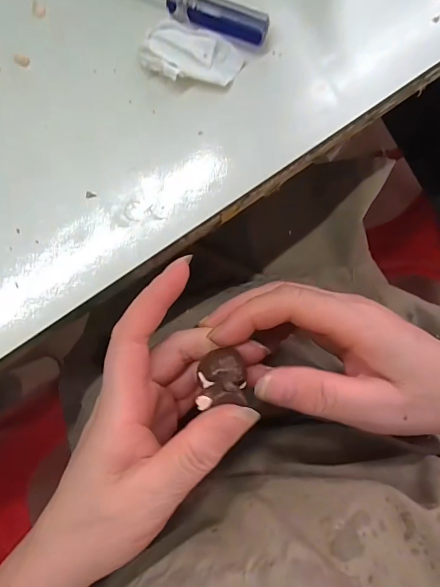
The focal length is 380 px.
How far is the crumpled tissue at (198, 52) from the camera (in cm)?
19.1
